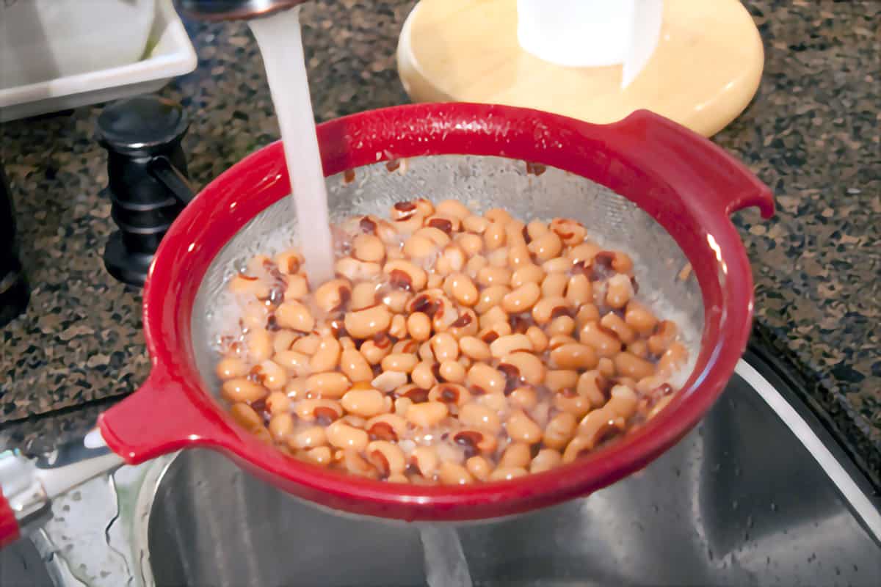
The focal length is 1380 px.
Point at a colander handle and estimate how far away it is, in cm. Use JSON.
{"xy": [691, 163], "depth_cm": 48.9}
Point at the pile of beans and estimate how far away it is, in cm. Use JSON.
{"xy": [446, 347], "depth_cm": 50.6}
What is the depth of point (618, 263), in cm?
52.5
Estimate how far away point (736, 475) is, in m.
0.57
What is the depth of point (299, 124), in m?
0.48
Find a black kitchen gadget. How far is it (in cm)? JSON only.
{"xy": [142, 180], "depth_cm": 54.1}
